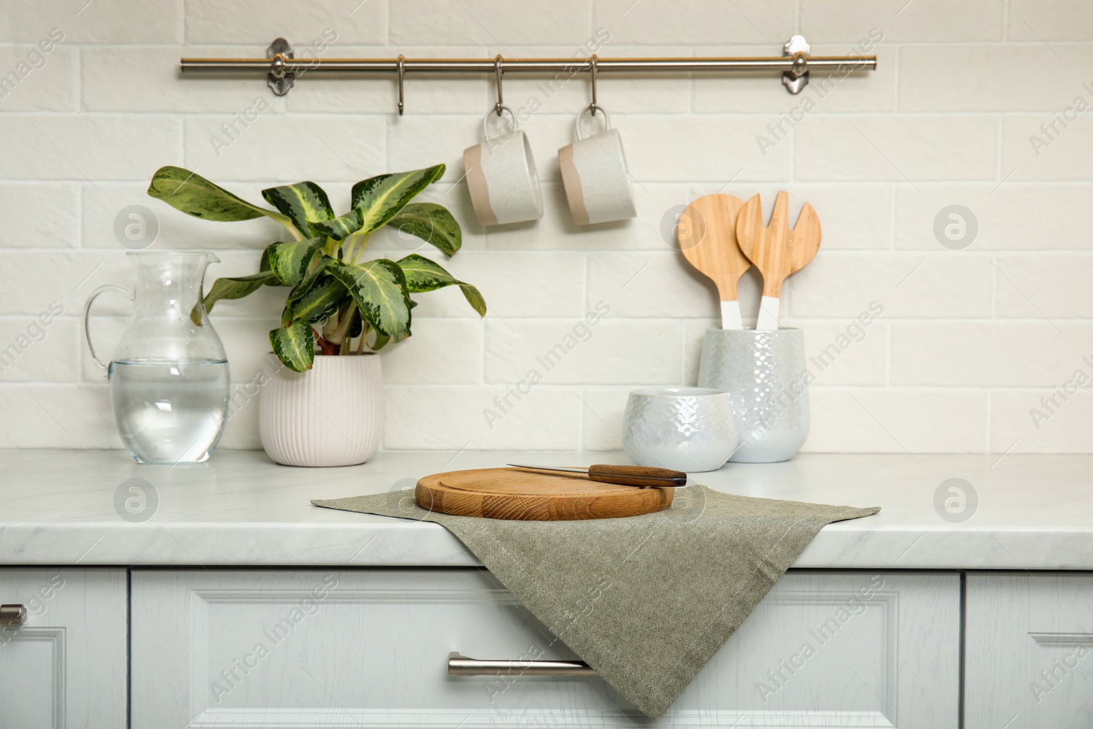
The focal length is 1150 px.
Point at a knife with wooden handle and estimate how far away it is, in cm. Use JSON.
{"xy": [619, 475], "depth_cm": 113.1}
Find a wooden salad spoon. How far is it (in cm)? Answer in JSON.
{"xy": [716, 248], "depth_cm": 144.2}
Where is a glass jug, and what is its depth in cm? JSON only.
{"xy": [167, 362], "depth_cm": 130.8}
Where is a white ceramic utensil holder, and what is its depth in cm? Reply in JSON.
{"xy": [761, 388], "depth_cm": 137.6}
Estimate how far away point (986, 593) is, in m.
1.049
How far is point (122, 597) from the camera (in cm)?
104.6
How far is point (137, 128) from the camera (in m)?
1.464
